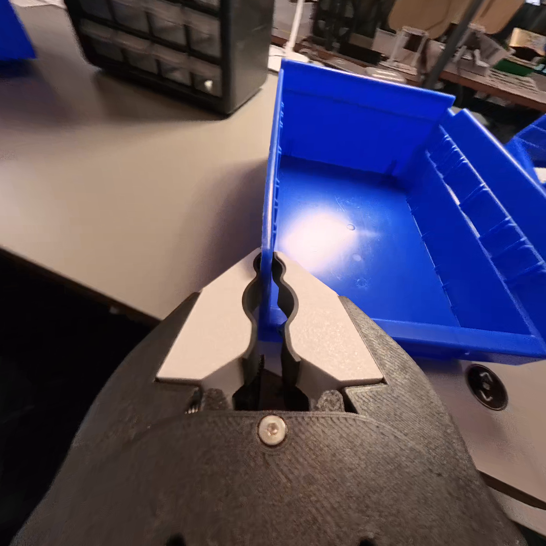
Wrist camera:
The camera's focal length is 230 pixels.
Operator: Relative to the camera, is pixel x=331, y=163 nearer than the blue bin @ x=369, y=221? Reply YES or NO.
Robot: NO
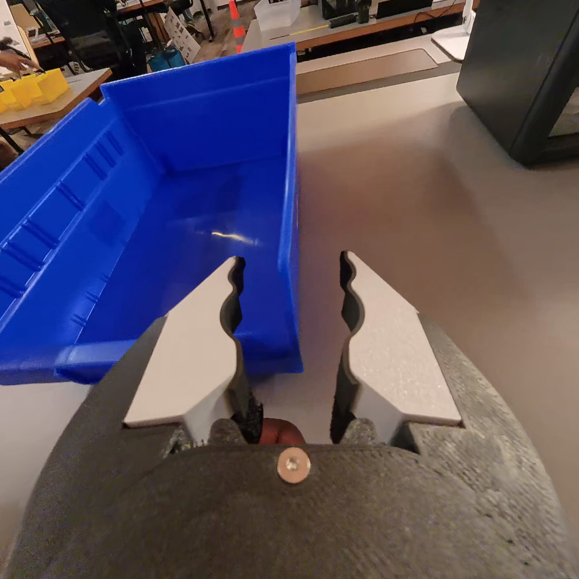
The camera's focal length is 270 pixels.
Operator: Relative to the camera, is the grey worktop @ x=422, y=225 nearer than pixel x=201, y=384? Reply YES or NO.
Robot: NO
